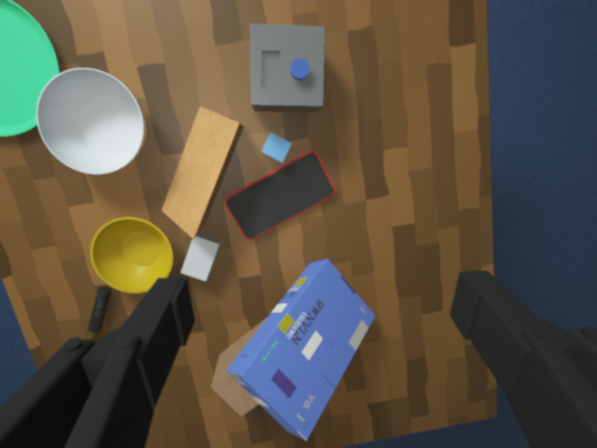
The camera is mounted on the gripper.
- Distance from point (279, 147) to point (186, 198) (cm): 13.7
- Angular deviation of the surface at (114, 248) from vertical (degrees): 44
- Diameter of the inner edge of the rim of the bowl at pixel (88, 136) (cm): 11.6
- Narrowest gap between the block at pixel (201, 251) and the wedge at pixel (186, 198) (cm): 0.7
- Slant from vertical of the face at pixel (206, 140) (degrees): 44
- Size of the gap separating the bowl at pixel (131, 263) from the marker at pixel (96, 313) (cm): 3.1
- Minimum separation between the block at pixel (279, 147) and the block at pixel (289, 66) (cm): 2.8
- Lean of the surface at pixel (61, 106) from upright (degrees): 28
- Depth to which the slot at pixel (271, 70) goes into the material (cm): 0.4
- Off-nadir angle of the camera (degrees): 13
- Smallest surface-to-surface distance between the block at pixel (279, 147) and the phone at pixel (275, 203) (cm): 0.5
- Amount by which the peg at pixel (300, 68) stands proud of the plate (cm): 1.0
